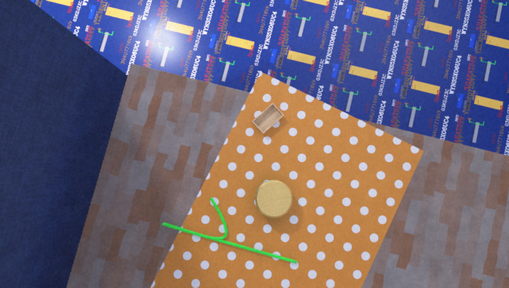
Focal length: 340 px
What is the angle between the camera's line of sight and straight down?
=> 5 degrees.
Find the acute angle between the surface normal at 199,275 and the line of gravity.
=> 0 degrees.
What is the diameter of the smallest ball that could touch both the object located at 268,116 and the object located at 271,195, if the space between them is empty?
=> 4 in.
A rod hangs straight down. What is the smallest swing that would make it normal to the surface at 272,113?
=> 0 degrees.
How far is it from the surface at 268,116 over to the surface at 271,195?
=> 7 in.
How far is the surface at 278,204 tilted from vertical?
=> 90 degrees.
